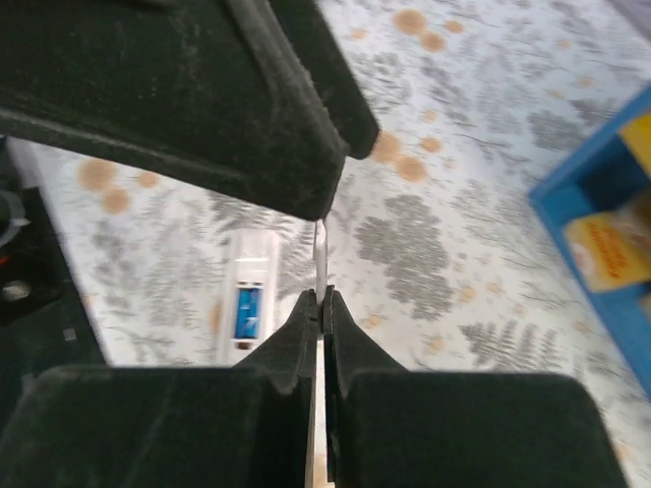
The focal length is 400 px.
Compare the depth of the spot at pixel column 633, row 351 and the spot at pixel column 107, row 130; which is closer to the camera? the spot at pixel column 107, row 130
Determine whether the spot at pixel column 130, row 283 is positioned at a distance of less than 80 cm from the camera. yes
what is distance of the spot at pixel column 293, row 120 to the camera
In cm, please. about 6 cm
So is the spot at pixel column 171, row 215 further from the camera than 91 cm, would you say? no
